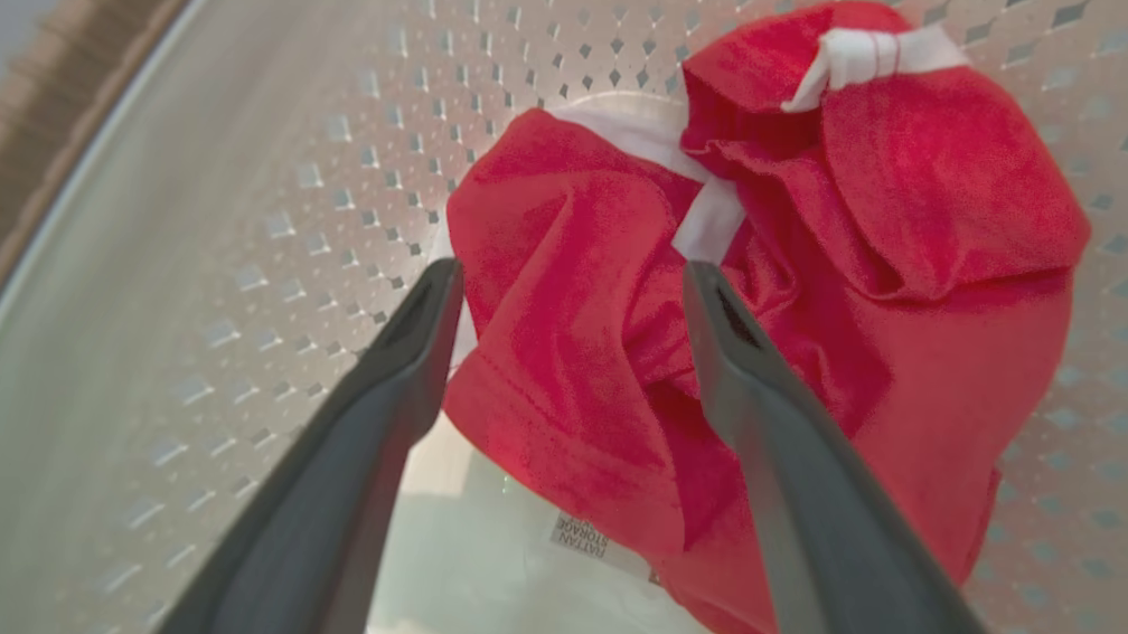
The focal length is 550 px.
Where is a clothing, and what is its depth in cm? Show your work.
Location: (848, 233)
Opposite edges: (598, 529), (959, 62)
Size in the image = √((959 - 598)² + (529 - 62)²) = 590 px
Physical size ≈ 16.7 cm
Distance from the camera = focal length · physical size / size in the image = 550 · 16.7 / 590 = 15.6 cm
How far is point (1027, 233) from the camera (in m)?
0.14
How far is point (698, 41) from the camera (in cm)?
18.3
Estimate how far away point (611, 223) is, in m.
0.17
